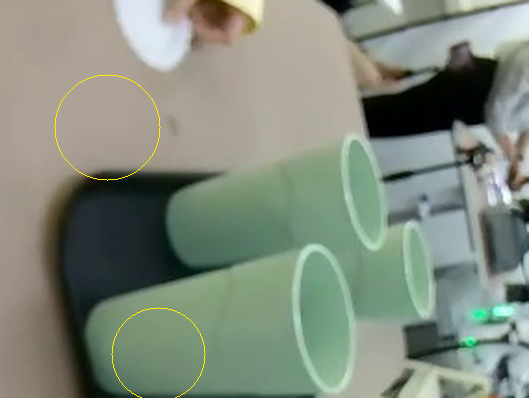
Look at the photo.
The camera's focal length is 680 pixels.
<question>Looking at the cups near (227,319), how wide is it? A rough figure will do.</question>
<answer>73 mm</answer>
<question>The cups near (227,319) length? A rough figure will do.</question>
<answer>174 mm</answer>
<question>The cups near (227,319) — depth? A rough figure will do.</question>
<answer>376 mm</answer>
